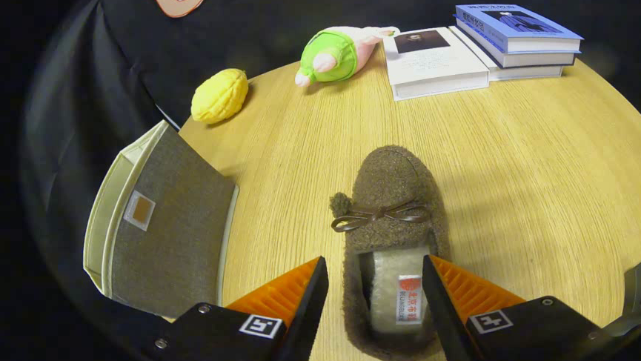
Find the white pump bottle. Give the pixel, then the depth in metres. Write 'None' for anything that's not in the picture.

None

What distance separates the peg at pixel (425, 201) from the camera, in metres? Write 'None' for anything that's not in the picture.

None

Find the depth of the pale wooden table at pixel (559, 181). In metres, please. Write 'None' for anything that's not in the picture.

0.170

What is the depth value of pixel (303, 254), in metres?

0.274

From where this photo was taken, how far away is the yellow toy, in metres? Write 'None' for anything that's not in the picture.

0.511

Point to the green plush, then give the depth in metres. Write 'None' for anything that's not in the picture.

(333, 55), 0.359 meters

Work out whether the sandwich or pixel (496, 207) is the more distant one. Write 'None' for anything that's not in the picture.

None

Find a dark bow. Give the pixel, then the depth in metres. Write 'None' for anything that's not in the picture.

(383, 213), 0.173 meters

